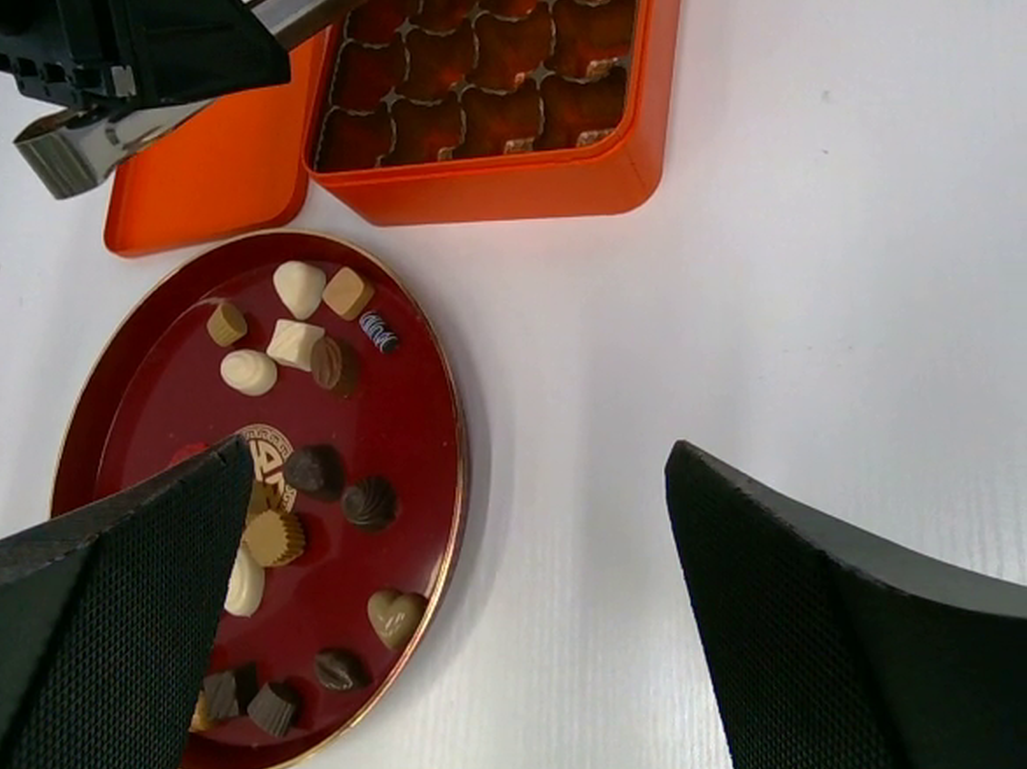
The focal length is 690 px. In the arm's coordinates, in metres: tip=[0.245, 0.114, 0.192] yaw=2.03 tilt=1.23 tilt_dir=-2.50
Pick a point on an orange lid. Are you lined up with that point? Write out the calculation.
Orange lid: at (226, 174)
Spot straight below the gripper: (650, 525)
Offset right in the image ≈ -0.275 m
Offset up in the image ≈ 0.253 m
Image right, in the arm's axes = (cos(yaw), sin(yaw)) = (cos(2.03), sin(2.03)) = (-0.443, 0.896)
Image up, in the arm's axes = (-sin(yaw), cos(yaw)) = (-0.896, -0.443)
Move = offset right × image right + offset up × image up = -0.275 × (-0.443, 0.896) + 0.253 × (-0.896, -0.443) = (-0.105, -0.358) m
Target = tip + move = (0.245, 0.114) + (-0.105, -0.358) = (0.140, -0.244) m
Distance to move = √((-0.105)² + (-0.358)²) = 0.373 m
Lined up (within 0.02 m)? 0.373 ≥ 0.02, so no
